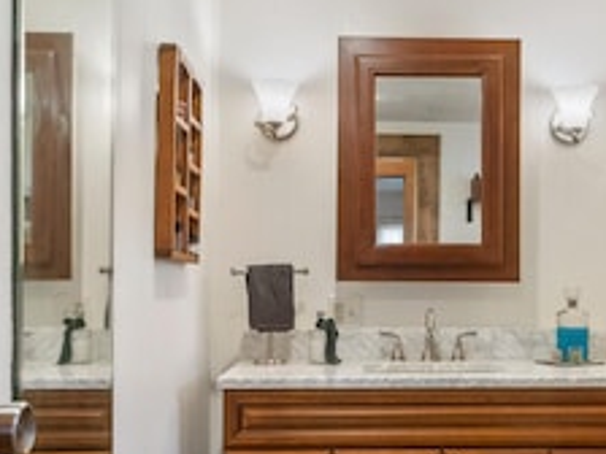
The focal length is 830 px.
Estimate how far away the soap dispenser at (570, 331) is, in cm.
284.4
